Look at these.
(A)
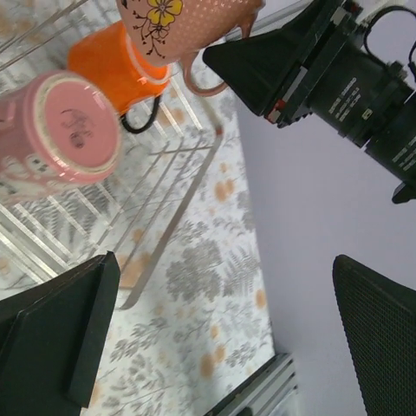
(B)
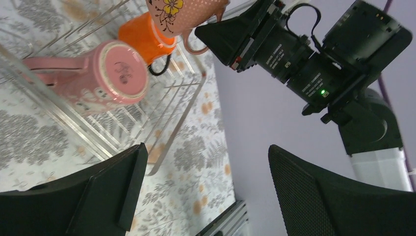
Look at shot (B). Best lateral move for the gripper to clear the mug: right.
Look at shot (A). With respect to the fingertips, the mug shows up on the left side of the frame.
